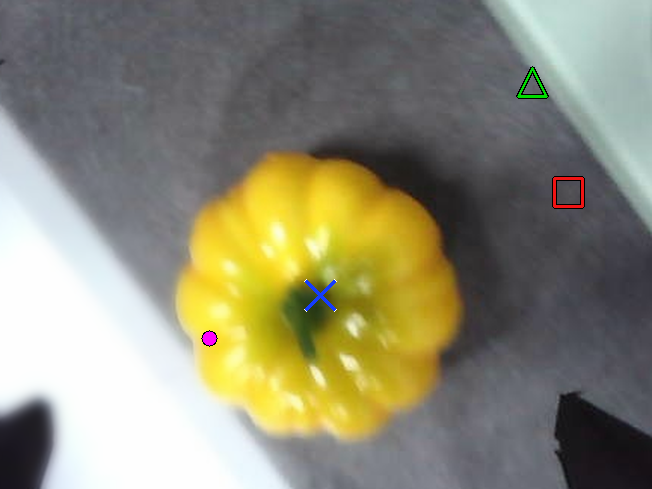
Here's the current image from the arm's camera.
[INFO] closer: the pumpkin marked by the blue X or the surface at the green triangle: the pumpkin marked by the blue X
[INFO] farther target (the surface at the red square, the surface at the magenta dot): the surface at the red square
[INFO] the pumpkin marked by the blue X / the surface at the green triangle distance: 0.097 meters
